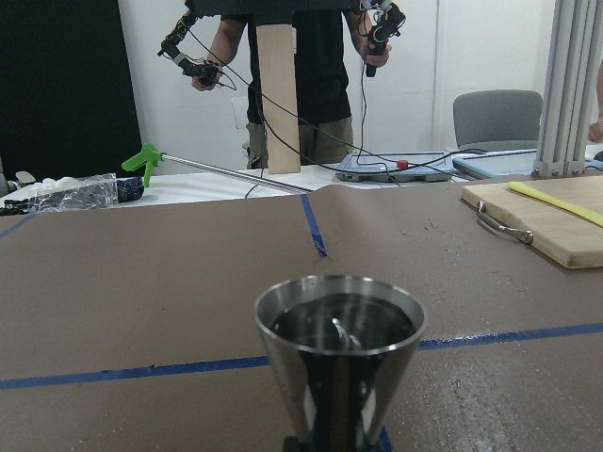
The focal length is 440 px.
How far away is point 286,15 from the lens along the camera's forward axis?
1138 millimetres

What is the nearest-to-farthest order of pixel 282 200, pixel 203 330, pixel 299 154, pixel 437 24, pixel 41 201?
1. pixel 203 330
2. pixel 282 200
3. pixel 41 201
4. pixel 299 154
5. pixel 437 24

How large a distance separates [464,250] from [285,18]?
0.92 m

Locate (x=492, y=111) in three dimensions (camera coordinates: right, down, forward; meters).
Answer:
(0.927, -0.570, 2.134)

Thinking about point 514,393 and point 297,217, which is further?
point 297,217

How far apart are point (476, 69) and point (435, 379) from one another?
2.63m

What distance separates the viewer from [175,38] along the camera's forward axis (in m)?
1.32

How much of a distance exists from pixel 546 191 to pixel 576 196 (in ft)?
0.11

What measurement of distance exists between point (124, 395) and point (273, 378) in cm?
9.3

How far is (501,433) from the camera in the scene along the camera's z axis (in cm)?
22.8

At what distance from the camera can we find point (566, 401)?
245 millimetres

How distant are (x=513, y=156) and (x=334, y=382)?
117.3 cm

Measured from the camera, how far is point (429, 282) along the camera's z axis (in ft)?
1.26

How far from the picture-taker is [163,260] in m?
0.46

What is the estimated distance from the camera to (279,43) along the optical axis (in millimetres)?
1158

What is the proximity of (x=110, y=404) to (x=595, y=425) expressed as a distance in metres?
0.27

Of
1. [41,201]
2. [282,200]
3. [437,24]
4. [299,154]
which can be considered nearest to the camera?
[282,200]

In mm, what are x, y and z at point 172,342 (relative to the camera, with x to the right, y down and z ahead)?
(-95, 84, 322)

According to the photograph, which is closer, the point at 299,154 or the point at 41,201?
the point at 41,201

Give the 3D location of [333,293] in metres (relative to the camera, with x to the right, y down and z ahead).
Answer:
(0.014, 0.030, 0.203)

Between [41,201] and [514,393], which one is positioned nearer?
[514,393]

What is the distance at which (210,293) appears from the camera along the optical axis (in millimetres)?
390

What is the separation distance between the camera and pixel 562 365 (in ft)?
0.90
